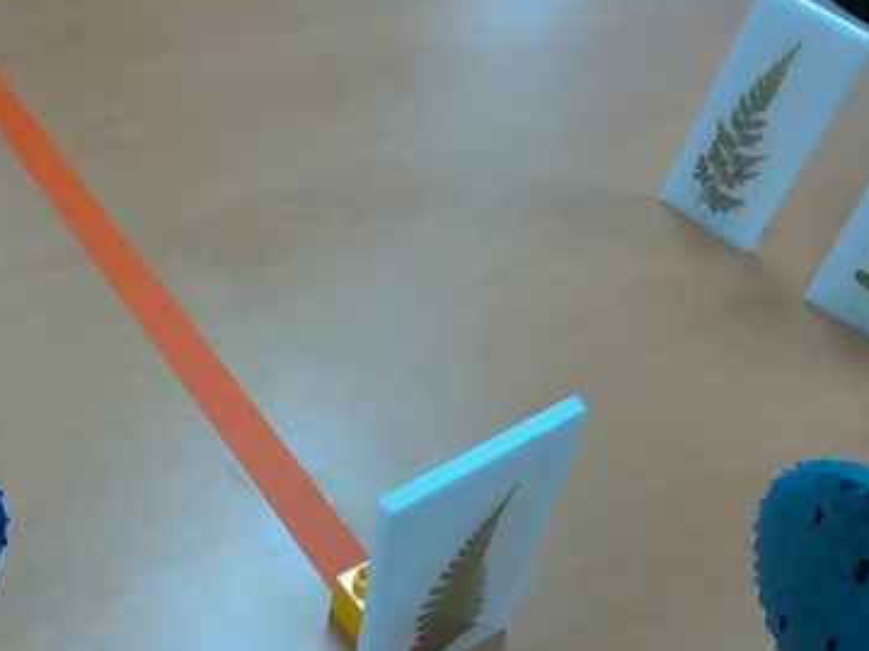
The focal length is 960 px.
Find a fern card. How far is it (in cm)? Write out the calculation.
Position in the image: (795, 59)
Edges: (707, 225), (823, 7)
Size in the image = sqrt((823 - 707)**2 + (225 - 7)**2) = 247 px
Actual size ~ 11.0 cm
Distance from the camera = focal length * actual size / size in the image = 960 * 11.0 / 247 = 42.8 cm
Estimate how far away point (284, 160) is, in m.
0.488
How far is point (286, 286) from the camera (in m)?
0.427
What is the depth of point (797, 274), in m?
0.473
